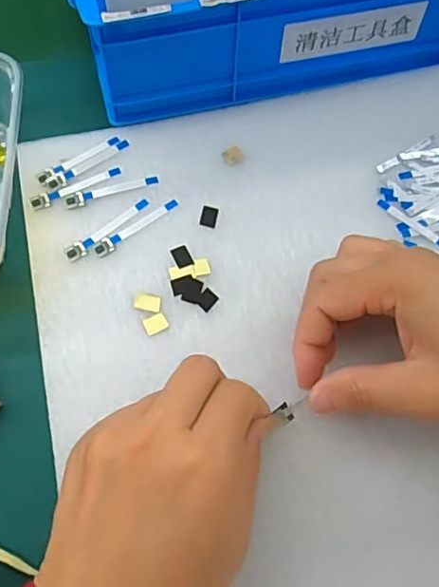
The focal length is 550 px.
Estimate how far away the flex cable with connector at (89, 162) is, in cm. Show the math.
Opposite edges: (41, 184), (128, 141)
Real span: about 6.4 cm
Apparent span = sqrt((128 - 41)^2 + (184 - 141)^2) = 97 px
Depth = focal length * real span / apparent span = 550 * 6.4 / 97 = 36.3 cm
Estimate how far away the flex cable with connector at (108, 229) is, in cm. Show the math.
Opposite edges: (66, 257), (148, 204)
Real span: about 6.0 cm
Apparent span = sqrt((148 - 66)^2 + (257 - 204)^2) = 98 px
Depth = focal length * real span / apparent span = 550 * 6.0 / 98 = 33.7 cm
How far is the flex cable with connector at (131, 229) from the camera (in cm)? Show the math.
Opposite edges: (96, 254), (174, 199)
Real span: about 5.9 cm
Apparent span = sqrt((174 - 96)^2 + (254 - 199)^2) = 95 px
Depth = focal length * real span / apparent span = 550 * 5.9 / 95 = 34.2 cm
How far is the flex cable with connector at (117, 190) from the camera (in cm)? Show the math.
Opposite edges: (65, 204), (158, 177)
Real span: about 6.1 cm
Apparent span = sqrt((158 - 65)^2 + (204 - 177)^2) = 97 px
Depth = focal length * real span / apparent span = 550 * 6.1 / 97 = 34.6 cm
